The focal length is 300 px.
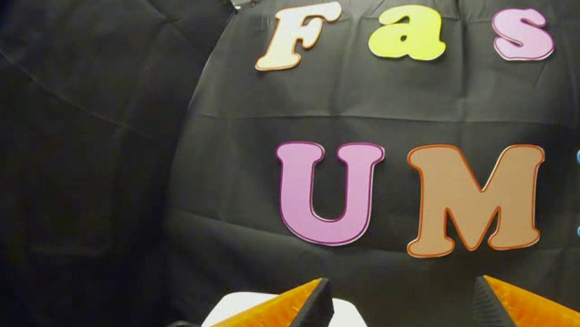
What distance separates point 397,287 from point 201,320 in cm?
71.2

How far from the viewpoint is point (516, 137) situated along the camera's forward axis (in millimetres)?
500

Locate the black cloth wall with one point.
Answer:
(116, 114)

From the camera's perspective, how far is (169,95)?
34.99 inches

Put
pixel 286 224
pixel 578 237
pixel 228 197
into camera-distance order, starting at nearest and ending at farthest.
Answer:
1. pixel 578 237
2. pixel 286 224
3. pixel 228 197

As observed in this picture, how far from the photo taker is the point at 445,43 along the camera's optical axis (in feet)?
2.135

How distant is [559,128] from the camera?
0.446 m

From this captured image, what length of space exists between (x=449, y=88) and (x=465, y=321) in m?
0.695

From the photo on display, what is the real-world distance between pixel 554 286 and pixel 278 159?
2.693ft

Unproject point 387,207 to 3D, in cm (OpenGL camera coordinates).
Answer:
(22.4, -12.2, -64.7)

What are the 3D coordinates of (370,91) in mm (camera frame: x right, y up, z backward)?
(206, 216, -719)

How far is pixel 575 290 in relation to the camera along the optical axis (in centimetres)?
36.9

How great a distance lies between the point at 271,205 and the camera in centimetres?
80.4

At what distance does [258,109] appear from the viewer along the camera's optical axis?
88.5cm

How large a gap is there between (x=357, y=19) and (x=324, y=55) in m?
0.187

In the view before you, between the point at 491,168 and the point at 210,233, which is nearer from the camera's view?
the point at 491,168

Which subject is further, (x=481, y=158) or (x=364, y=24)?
(x=364, y=24)

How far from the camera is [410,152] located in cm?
61.8
